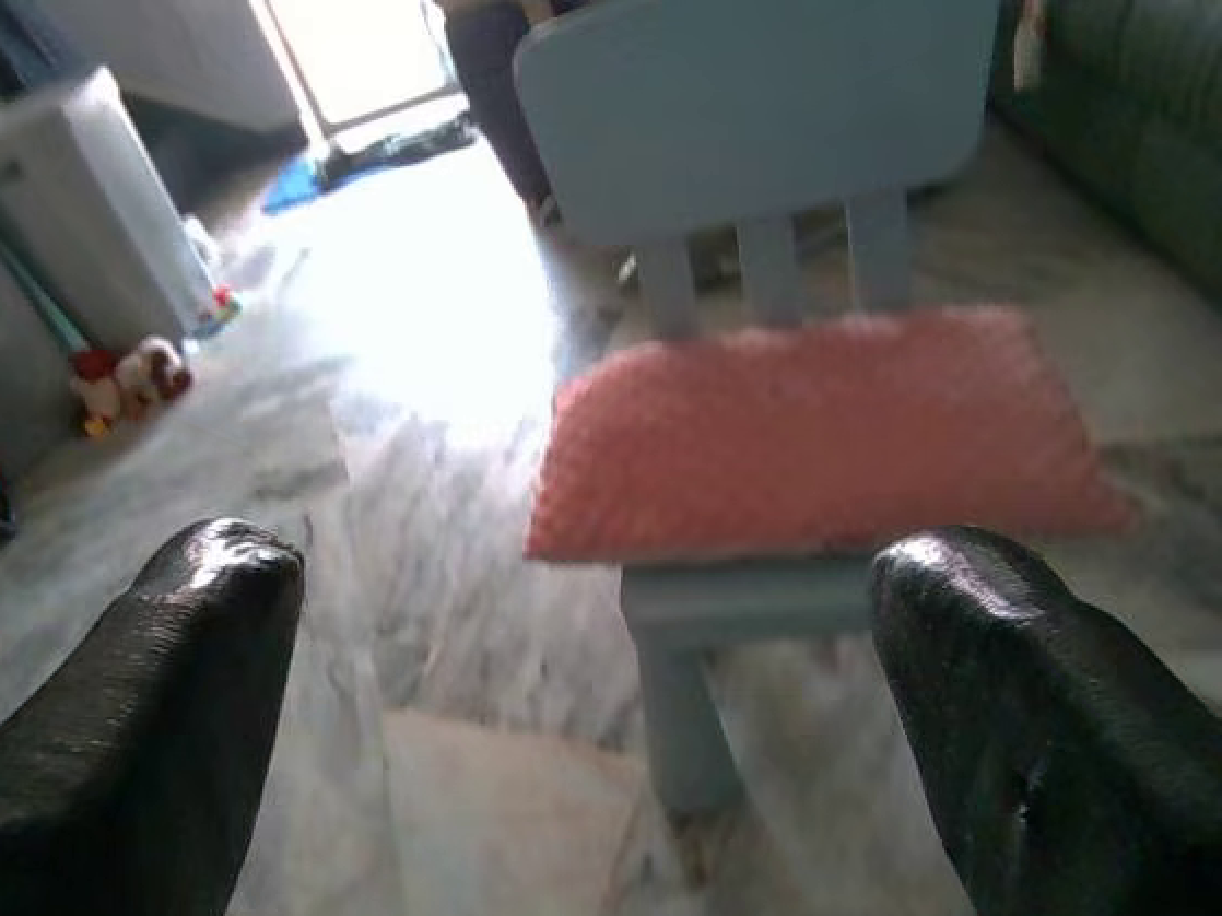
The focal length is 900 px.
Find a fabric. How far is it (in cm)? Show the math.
Location: (844, 436)
Endpoints: (547, 455), (1077, 416)
Apparent size = √((1077 - 547)² + (455 - 416)²) = 531 px
Real size ≈ 39.5 cm
Distance from the camera = focal length × real size / apparent size = 900 × 39.5 / 531 = 66.9 cm
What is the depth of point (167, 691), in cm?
6.9
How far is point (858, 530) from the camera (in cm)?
62.7
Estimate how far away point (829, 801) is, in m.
0.858
